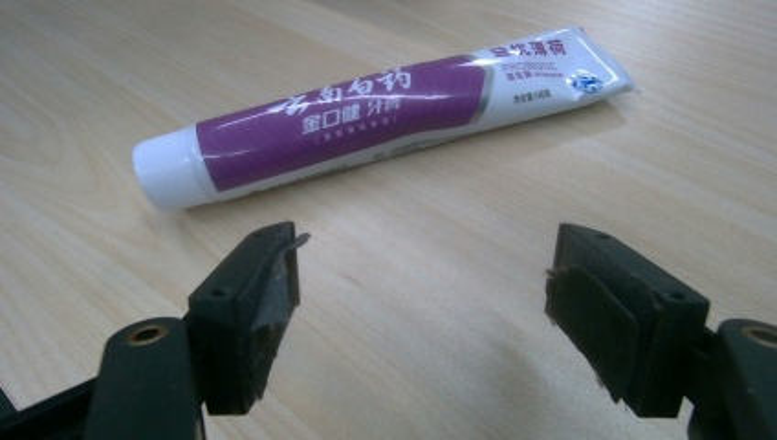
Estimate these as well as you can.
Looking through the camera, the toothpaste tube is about fourteen centimetres away.
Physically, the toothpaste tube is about nineteen centimetres in length.
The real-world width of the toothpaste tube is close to three centimetres.
